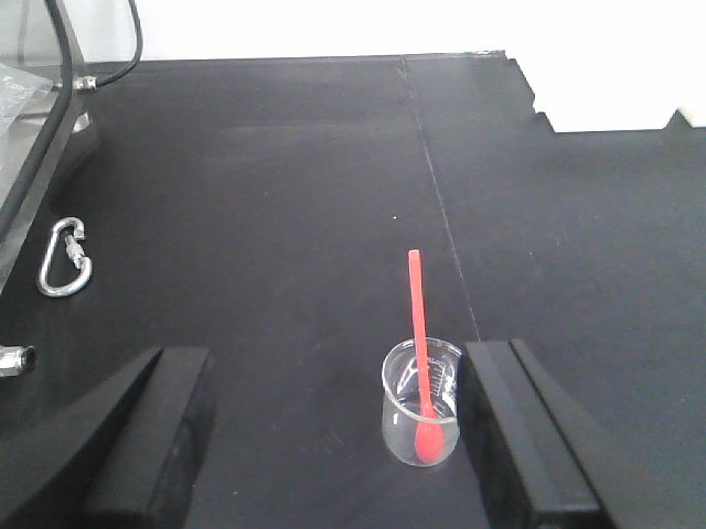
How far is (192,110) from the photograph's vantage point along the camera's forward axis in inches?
27.11

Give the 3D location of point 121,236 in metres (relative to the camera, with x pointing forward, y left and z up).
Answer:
(0.530, 0.212, 0.005)

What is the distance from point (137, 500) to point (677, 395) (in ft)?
1.444

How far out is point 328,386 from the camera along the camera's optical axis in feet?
1.362

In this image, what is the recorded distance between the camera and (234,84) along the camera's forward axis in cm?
73.3

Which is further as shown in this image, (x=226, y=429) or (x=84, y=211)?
(x=84, y=211)

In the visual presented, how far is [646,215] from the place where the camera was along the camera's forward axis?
54.4cm

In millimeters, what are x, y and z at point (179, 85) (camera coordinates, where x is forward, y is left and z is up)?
(731, 217, 210)

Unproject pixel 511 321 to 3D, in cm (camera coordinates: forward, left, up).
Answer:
(45.6, -14.1, -6.6)

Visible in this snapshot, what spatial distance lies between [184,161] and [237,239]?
147 mm

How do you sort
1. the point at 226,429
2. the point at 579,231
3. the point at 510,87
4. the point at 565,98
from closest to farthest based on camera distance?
the point at 226,429 < the point at 579,231 < the point at 565,98 < the point at 510,87

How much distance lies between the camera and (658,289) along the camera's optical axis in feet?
1.569

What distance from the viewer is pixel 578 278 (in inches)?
19.24

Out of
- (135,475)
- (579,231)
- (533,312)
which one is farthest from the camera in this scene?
(579,231)

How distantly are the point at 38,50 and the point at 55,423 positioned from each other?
1.993 ft

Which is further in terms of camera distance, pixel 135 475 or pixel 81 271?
pixel 81 271

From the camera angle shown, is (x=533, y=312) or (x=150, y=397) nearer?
(x=150, y=397)

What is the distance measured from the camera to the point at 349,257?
1.671 feet

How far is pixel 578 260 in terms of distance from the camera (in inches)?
19.80

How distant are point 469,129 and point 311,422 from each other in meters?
0.409

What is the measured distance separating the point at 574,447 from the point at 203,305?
41.7 cm

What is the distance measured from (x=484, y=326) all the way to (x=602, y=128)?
1.097ft

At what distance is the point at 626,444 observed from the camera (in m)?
0.382
